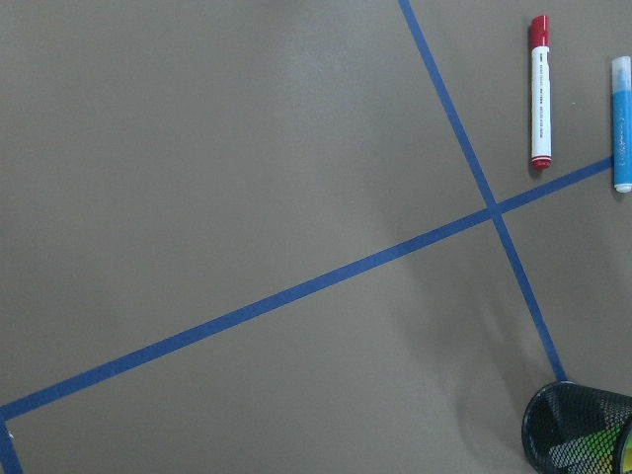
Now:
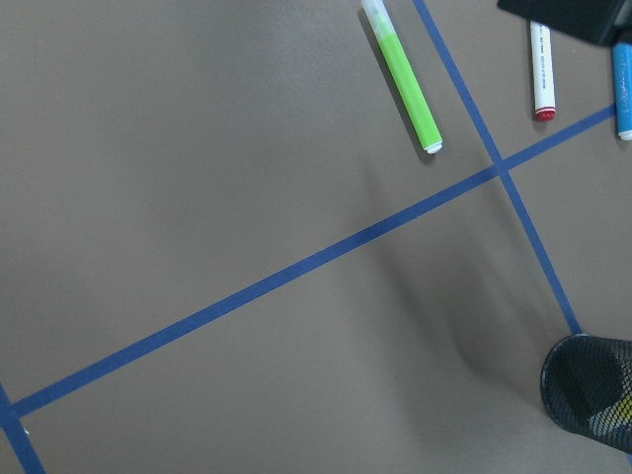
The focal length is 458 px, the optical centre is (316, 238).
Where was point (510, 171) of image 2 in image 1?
[503, 215]
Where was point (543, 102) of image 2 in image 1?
[540, 150]
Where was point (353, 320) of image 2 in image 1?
[338, 350]
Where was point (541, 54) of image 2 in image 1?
[540, 105]
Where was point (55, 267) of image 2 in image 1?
[54, 277]
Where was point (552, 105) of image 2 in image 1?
[548, 154]
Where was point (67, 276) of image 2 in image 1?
[65, 287]
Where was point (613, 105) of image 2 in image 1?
[610, 157]
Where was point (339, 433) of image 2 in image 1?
[316, 462]
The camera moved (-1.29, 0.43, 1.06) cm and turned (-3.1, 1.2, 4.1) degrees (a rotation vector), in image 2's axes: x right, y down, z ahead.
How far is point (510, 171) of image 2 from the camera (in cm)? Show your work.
Match in image 1: (503, 215)
Lens distortion: small
Without the rotation = (503, 215) rotated by (3.1, -1.2, -4.1) degrees = (490, 177)
Shift in x = 490 - 510 = -20 px
Pixels from centre = 490 - 316 = 174 px
Depth = (focal length × move right - pixels from centre × move ahead) / shift = (458 × (-1.29) - 174 × 1.06) / (-20) = (-590.82 - 184.44) / (-20) = -775.26 / (-20) = 38.8 cm
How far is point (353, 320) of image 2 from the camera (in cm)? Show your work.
Match in image 1: (338, 350)
Lens distortion: small
Without the rotation = (338, 350) rotated by (3.1, -1.2, -4.1) degrees = (335, 322)
Shift in x = 335 - 353 = -18 px
Pixels from centre = 335 - 316 = 19 px
Depth = (focal length × move right - pixels from centre × move ahead) / shift = (458 × (-1.29) - 19 × 1.06) / (-18) = (-590.82 - 20.14) / (-18) = -610.96 / (-18) = 33.9 cm
